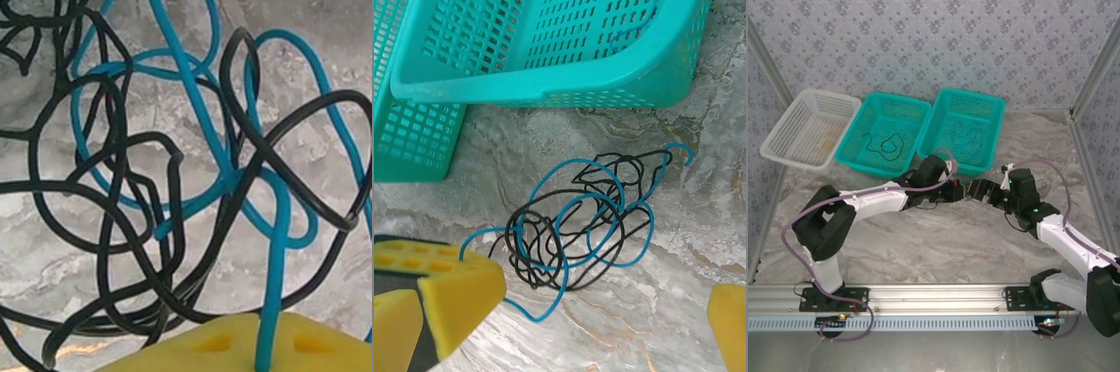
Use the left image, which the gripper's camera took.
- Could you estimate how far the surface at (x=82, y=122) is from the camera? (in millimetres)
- 180 mm
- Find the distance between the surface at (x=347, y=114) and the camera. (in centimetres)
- 23.9 cm
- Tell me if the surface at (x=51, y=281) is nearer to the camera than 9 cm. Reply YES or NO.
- NO
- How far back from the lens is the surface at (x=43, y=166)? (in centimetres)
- 17.5 cm
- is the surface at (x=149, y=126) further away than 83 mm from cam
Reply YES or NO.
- YES
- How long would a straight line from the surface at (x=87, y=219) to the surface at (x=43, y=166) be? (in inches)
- 0.8 in
